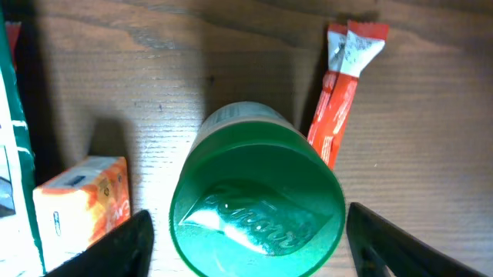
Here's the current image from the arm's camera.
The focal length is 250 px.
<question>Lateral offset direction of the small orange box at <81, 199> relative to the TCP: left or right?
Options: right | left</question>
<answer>left</answer>
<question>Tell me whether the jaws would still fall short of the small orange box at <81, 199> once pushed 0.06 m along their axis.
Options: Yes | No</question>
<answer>No</answer>
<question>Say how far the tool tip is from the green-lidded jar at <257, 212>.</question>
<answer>0.011 m</answer>
